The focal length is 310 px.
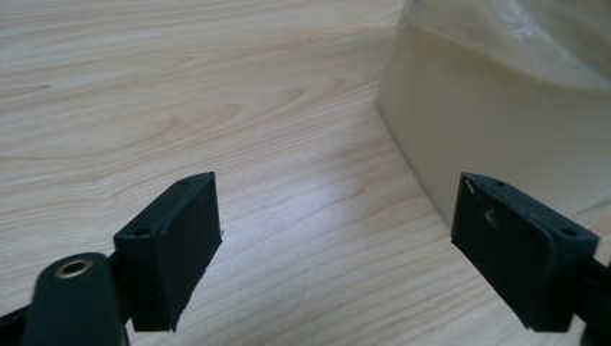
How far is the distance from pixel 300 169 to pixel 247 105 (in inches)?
2.54

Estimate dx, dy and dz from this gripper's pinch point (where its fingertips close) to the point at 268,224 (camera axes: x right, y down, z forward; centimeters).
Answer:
(-3.0, 2.1, 6.2)

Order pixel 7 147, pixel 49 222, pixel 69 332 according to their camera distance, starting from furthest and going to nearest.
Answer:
pixel 7 147, pixel 49 222, pixel 69 332

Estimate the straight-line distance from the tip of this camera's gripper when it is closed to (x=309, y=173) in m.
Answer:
0.083

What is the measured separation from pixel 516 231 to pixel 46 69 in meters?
0.293

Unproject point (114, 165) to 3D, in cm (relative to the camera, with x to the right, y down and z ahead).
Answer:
(-11.4, -0.5, 18.6)

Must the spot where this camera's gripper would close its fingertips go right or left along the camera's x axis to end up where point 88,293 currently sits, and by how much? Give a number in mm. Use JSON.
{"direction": "left", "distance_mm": 47}

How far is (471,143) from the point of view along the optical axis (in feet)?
0.561

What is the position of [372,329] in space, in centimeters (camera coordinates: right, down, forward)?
(3.2, 7.5, 15.1)

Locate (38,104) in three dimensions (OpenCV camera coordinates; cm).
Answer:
(-17.7, -4.5, 20.5)

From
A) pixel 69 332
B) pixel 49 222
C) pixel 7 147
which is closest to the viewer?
pixel 69 332

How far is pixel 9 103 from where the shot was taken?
203 mm

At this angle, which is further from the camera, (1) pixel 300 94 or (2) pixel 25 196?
(1) pixel 300 94

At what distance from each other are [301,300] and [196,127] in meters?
0.128

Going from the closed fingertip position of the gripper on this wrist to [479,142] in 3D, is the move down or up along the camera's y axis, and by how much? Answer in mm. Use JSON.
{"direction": "up", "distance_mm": 24}

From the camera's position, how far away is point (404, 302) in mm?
159

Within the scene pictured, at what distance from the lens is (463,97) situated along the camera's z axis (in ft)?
0.548

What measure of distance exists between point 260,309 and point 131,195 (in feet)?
0.316

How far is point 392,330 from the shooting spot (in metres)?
0.151

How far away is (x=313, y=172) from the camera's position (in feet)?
0.648

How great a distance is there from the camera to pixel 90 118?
203 millimetres

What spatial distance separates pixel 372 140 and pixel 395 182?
35 millimetres

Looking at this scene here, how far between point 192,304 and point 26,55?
0.228m

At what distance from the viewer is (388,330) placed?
0.495 feet

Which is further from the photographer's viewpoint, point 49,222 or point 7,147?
point 7,147

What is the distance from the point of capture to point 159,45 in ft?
0.821

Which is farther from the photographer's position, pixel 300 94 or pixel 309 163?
pixel 300 94
